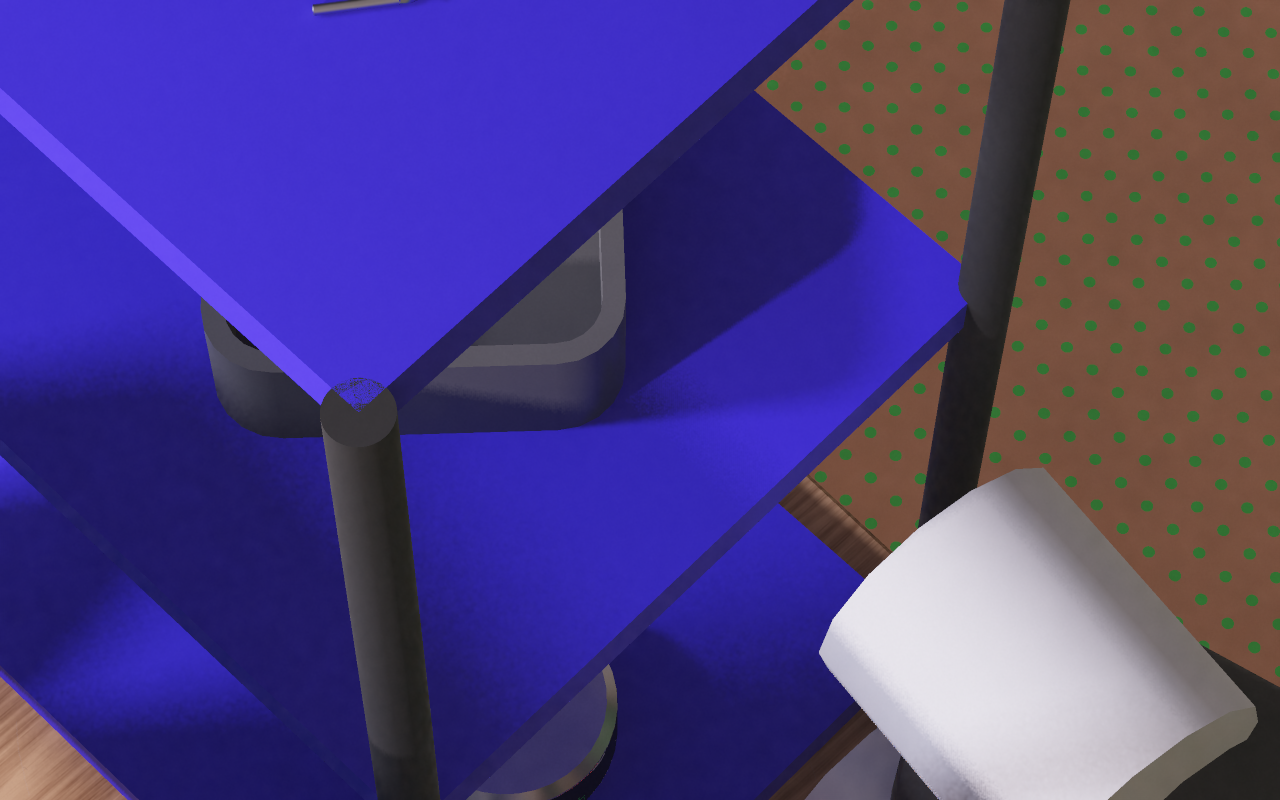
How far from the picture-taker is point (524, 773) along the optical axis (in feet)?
5.08

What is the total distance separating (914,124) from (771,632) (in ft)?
3.48

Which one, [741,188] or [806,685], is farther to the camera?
[806,685]

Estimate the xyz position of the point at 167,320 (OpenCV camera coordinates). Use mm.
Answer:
(-154, -26, 1339)

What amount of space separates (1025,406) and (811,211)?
120.5 cm

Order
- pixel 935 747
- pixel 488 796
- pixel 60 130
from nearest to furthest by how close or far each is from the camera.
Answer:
pixel 60 130
pixel 935 747
pixel 488 796

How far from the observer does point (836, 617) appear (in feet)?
4.20

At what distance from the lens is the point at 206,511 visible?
51.53 inches

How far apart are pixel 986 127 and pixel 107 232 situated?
0.30 meters

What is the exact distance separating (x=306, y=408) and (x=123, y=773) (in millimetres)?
332

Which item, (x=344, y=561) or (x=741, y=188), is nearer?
(x=344, y=561)

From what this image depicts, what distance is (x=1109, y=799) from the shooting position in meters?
1.24

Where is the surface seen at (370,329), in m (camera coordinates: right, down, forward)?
(-0.066, -0.017, 1.005)

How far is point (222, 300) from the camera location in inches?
40.01

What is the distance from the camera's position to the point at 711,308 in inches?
52.82

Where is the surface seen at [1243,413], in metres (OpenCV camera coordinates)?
(0.375, 0.008, 2.545)

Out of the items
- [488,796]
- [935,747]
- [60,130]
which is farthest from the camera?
[488,796]

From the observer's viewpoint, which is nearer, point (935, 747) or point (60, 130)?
point (60, 130)

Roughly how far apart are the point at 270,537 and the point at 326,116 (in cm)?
30.0

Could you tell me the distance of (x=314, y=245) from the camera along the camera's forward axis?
1015mm

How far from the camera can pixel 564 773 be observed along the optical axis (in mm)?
1550

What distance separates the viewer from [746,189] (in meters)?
1.36

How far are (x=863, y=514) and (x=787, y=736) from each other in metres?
0.93
